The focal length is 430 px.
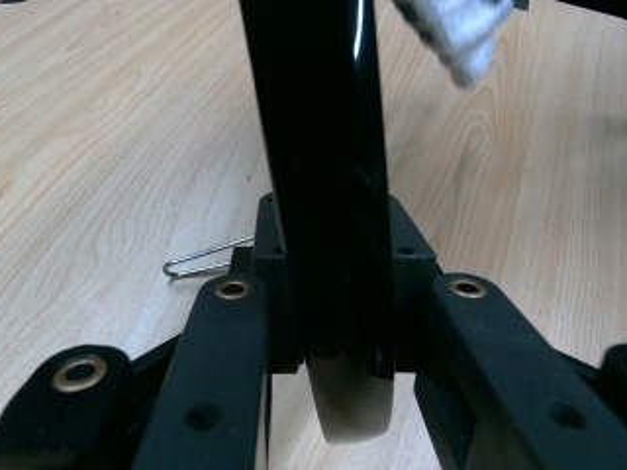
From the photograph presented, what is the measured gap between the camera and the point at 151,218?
9.10 inches

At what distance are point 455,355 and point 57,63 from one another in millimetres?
343

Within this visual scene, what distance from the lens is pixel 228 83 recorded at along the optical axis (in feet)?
1.00

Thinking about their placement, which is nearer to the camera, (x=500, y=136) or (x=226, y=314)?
(x=226, y=314)

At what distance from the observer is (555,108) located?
12.75 inches

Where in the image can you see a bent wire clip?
[198, 259]

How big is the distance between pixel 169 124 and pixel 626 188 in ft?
0.98

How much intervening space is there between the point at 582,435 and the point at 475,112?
0.975 feet

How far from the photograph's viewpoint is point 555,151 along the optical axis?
296 millimetres

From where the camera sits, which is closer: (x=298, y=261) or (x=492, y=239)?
(x=298, y=261)

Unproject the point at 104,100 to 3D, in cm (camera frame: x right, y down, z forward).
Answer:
(-14.1, -9.1, 28.1)

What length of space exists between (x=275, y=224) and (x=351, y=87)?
0.152 feet

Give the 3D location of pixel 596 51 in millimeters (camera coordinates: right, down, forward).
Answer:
(244, -158, 376)

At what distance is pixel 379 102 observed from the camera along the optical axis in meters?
0.07

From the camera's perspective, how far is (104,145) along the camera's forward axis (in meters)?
0.26

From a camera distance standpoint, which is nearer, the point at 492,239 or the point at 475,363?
the point at 475,363

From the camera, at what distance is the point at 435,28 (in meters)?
0.14

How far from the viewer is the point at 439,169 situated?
275 mm
